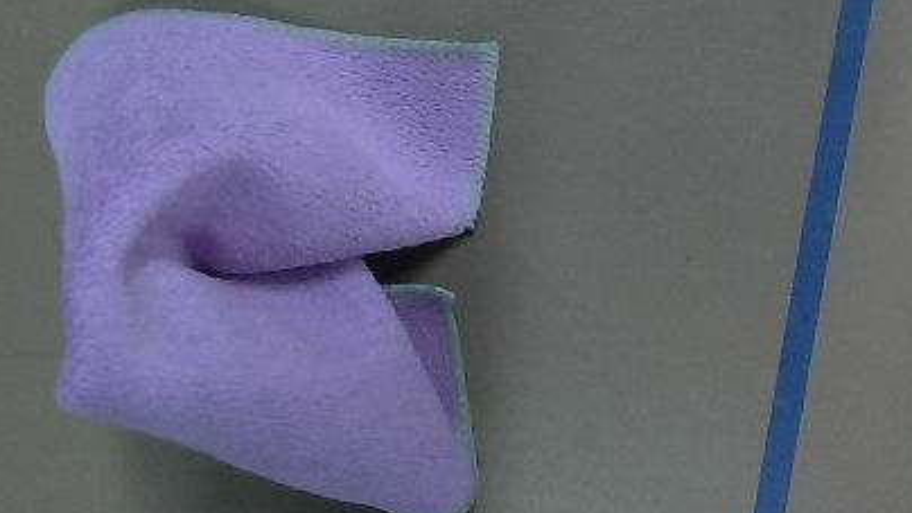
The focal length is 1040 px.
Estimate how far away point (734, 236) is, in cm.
34.7
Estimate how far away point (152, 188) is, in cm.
25.4
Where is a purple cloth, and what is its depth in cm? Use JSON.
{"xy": [242, 154], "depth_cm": 27.7}
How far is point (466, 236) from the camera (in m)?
0.35
